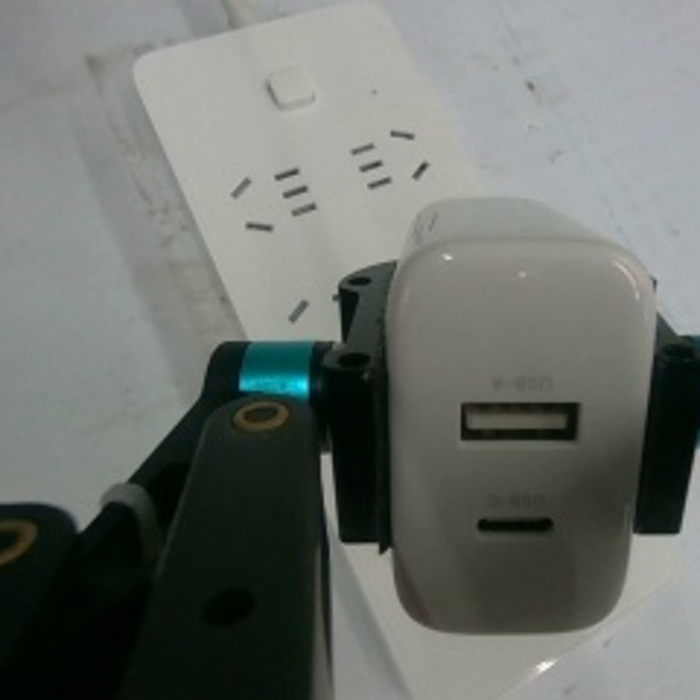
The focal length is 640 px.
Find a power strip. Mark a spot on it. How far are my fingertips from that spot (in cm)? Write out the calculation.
Where the fingertips would meet: pixel (489, 386), depth ≈ 11.2 cm
Power strip: pixel (310, 141), depth ≈ 19.7 cm
Ahead = object depth − fingertip depth = 19.7 − 11.2 = 8.5 cm
Right of the fingertips ≈ -4.9 cm
Down from the fingertips ≈ -7.1 cm
Total distance = √(ahead² + right² + down²) = √(8.5² + (-4.9)² + (-7.1)²) = 12.1 cm
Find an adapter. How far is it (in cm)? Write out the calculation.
Position in the image: (520, 319)
Edges: (392, 415), (646, 415)
Apparent size = 646 − 392 = 254 px
Real size ≈ 3.3 cm
Depth = focal length × real size ÷ apparent size = 640 × 3.3 ÷ 254 = 8.3 cm
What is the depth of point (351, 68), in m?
0.207
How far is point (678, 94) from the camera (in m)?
0.272
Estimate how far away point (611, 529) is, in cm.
8.8
